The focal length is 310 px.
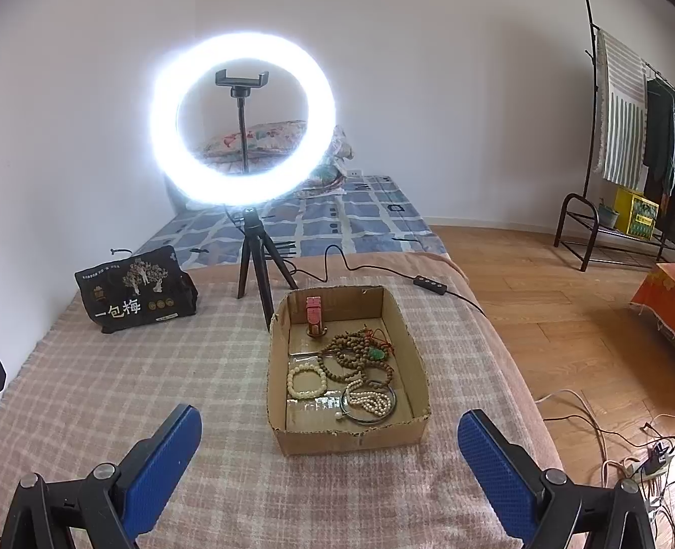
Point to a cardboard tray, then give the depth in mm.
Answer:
(350,438), 271 mm

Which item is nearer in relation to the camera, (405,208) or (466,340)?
(466,340)

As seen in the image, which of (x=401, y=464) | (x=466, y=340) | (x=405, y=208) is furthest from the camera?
(x=405, y=208)

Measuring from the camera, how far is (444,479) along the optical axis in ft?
0.881

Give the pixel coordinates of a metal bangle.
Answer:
(393, 407)

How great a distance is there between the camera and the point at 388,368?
40.2 centimetres

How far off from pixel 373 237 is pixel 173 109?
2.035 ft

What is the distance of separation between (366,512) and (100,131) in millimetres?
1154

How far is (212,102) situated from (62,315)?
1.366 meters

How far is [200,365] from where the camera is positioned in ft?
1.417

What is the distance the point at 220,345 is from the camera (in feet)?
1.552

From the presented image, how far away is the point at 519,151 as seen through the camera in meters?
1.588

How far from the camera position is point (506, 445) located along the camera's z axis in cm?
7.4

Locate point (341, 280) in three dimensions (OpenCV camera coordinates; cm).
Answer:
(0.9, 1.2, 63.6)

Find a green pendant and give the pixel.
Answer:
[378, 353]

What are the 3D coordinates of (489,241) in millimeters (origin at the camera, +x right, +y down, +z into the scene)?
(882, -216, 1653)

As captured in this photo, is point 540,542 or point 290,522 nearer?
point 540,542

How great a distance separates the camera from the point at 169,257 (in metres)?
0.496

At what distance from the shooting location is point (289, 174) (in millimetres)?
439

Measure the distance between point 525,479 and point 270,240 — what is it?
511 mm
